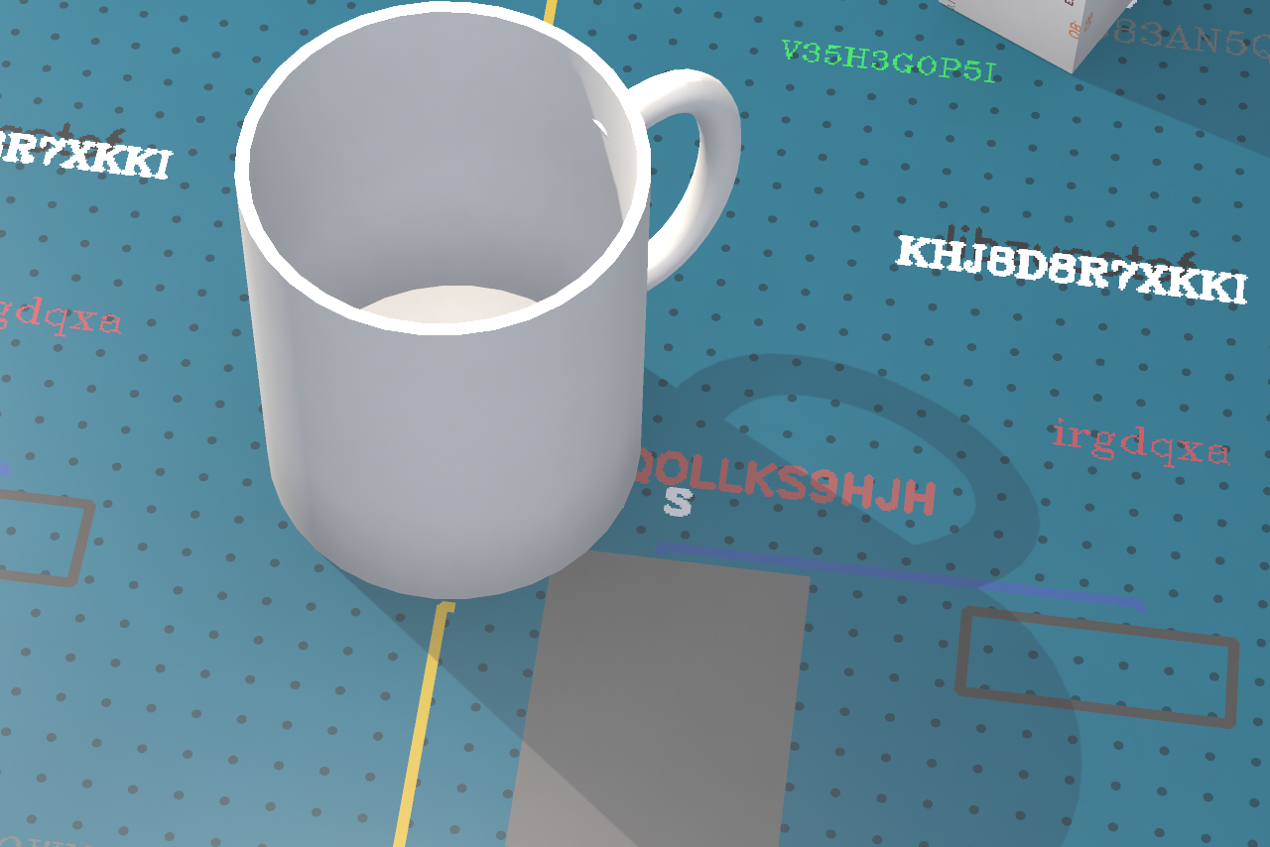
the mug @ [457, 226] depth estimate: 903 mm
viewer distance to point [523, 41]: 838 mm
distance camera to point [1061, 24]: 956 mm
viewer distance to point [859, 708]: 867 mm
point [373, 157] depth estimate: 873 mm
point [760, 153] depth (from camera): 954 mm
